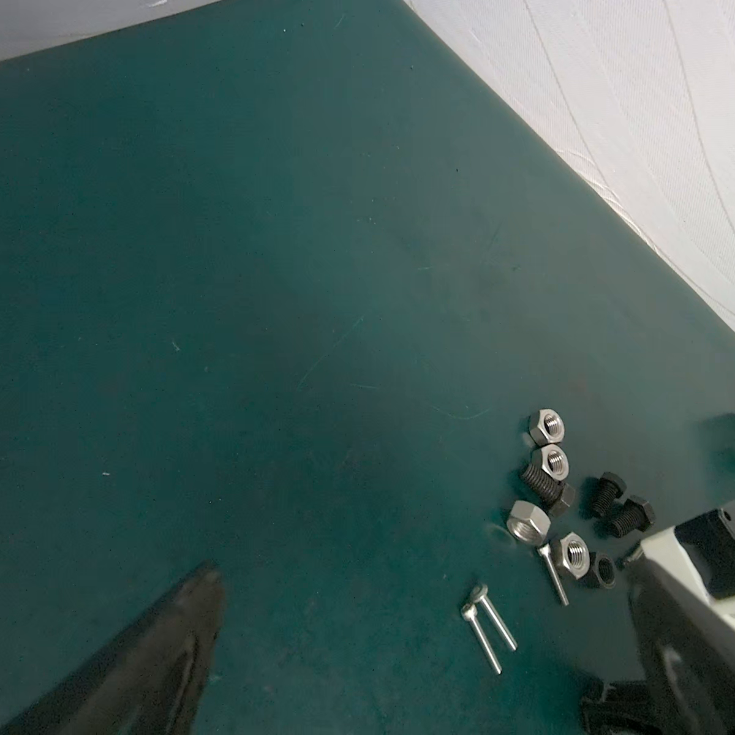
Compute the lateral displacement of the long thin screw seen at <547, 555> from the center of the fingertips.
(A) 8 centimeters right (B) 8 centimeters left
A
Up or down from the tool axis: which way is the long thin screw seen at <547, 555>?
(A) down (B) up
A
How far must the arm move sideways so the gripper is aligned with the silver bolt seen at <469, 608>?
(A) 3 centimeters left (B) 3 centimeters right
B
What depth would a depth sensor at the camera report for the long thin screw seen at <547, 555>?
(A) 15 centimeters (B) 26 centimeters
B
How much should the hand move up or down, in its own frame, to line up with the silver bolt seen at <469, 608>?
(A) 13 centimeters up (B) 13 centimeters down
B
